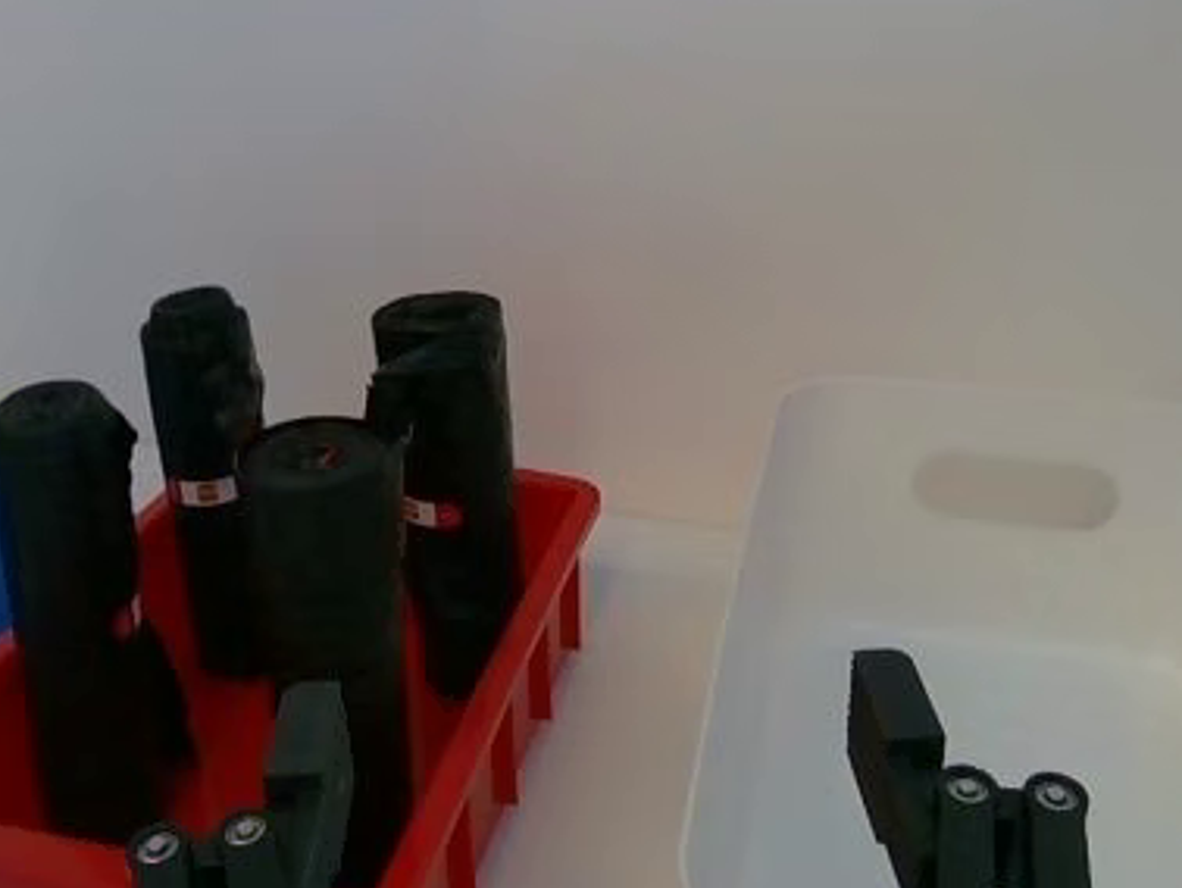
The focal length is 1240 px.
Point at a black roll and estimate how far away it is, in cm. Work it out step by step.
Position in the image: (107, 708)
Endpoints: (12, 624), (135, 603)
Size in pixels = √((135 - 12)² + (624 - 603)²) = 125 px
True size ≈ 3.7 cm
Depth = focal length × true size / size in pixels = 1240 × 3.7 / 125 = 36.7 cm
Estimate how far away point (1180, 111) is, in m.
0.49
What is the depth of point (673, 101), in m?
0.55
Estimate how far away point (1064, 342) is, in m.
0.54
